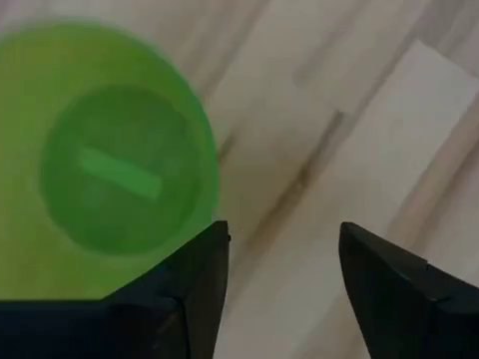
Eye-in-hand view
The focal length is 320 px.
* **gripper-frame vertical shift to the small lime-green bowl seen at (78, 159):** up: 1.3 cm
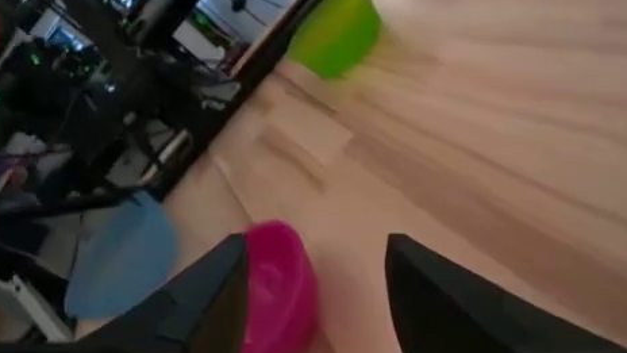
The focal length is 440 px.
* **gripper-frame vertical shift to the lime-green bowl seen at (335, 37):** up: 2.4 cm
